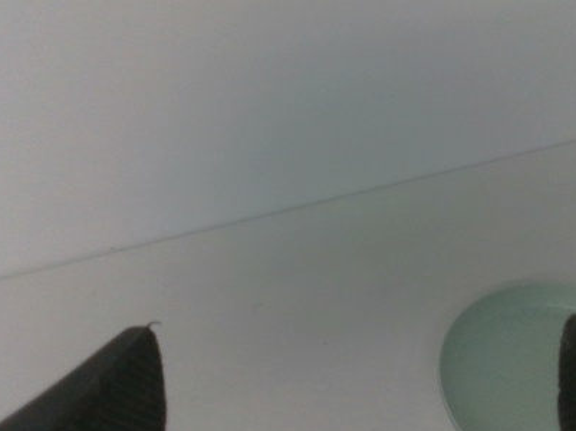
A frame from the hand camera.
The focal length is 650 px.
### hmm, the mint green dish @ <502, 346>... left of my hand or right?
right

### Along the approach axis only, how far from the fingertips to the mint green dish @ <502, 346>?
~33.4 centimetres

